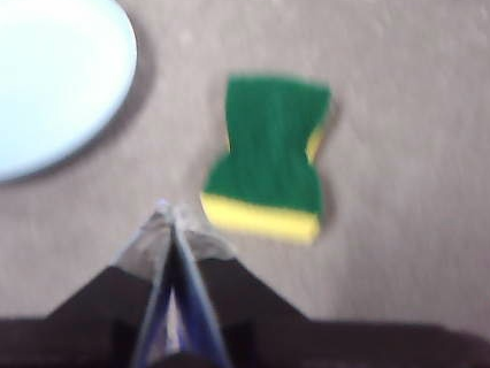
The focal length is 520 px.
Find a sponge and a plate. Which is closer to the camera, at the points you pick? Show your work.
Sponge: at (262, 189), depth ≈ 29.2 cm
Plate: at (15, 71), depth ≈ 40.7 cm
Compare the depths: 29.2 < 40.7
Answer: sponge
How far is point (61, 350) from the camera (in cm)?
5.4
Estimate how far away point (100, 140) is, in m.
0.36
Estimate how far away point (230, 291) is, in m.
0.09
